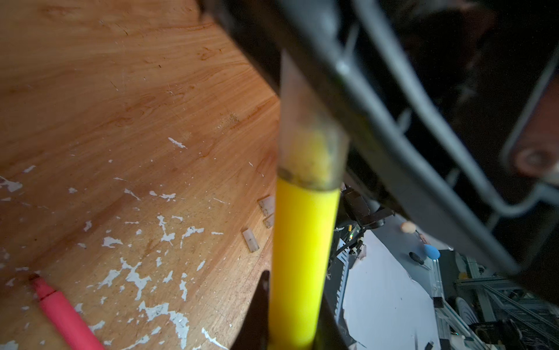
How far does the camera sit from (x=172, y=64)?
39.9cm

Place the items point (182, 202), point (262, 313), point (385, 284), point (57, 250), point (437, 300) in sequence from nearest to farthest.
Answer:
point (262, 313) → point (57, 250) → point (182, 202) → point (385, 284) → point (437, 300)

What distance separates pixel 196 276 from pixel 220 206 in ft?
0.33

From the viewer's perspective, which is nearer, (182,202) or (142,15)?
(182,202)

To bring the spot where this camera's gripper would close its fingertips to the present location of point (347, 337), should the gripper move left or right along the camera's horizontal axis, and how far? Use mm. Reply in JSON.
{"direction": "right", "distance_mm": 120}

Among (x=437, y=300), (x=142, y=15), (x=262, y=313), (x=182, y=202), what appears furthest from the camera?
(x=437, y=300)

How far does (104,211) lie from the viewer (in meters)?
0.24

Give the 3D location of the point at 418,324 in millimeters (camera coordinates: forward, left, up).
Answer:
(514, -350, -382)

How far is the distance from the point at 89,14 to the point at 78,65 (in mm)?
117

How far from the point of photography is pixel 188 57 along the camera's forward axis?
43.4 cm

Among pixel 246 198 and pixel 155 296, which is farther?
pixel 246 198

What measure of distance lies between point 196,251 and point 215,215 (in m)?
0.06

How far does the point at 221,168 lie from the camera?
0.36 m

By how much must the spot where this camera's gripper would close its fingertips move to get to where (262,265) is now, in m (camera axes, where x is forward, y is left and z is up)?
(0.236, 0.036, -0.102)

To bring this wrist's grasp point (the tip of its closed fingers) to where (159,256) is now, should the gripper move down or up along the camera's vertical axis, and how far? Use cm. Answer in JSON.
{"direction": "down", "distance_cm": 5.5}

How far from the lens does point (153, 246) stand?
0.25m

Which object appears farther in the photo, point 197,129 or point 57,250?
point 197,129

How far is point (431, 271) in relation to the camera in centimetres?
68.0

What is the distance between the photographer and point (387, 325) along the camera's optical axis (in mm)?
444

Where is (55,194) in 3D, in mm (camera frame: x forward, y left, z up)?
(222, 259, -28)

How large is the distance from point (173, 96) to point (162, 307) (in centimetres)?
31.6

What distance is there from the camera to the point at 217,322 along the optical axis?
10.24 inches

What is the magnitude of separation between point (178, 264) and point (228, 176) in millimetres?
154

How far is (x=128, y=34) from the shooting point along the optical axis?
1.202ft

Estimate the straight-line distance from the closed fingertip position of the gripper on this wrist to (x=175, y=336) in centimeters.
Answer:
22.8

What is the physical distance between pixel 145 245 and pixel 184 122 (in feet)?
0.66

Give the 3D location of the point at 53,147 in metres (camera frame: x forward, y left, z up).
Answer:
(0.238, 0.281, 0.023)
